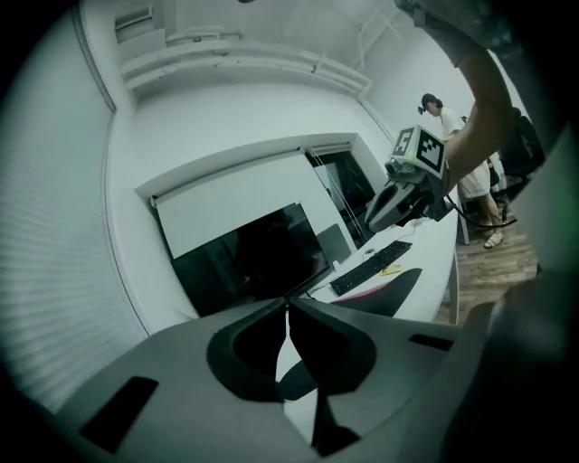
From where the camera sits, does the dark monitor @ (x=248, y=259) lie nearer than pixel (x=348, y=165)? (yes/no)
yes
Which one's nearer, the black keyboard @ (x=369, y=269) or pixel (x=244, y=221)?
Looking at the black keyboard @ (x=369, y=269) and pixel (x=244, y=221), what sits nearer the lens is the black keyboard @ (x=369, y=269).
What's the range from the camera to pixel (x=312, y=146) in cm?
From the lens, pixel (x=312, y=146) is about 126.6 cm away.
